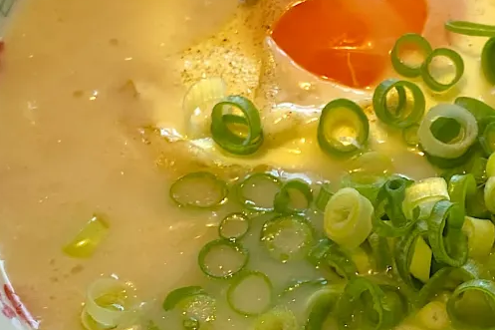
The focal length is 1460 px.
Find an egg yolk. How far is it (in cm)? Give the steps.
Location: (350, 32)
Edges: (282, 48), (427, 10)
Span in pixels = √((427 − 282)² + (48 − 10)²) = 150 px
True span ≈ 3.0 cm
Depth = focal length × true span / span in pixels = 1460 × 3.0 / 150 = 29.2 cm
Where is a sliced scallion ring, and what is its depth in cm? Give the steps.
Location: (236, 126)
Edges: (226, 97), (247, 156)
Span in pixels = √((247 − 226)² + (156 − 97)²) = 63 px
True span ≈ 1.2 cm
Depth = focal length × true span / span in pixels = 1460 × 1.2 / 63 = 27.8 cm
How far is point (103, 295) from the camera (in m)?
0.26
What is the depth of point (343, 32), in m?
0.29
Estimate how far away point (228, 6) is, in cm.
29.9
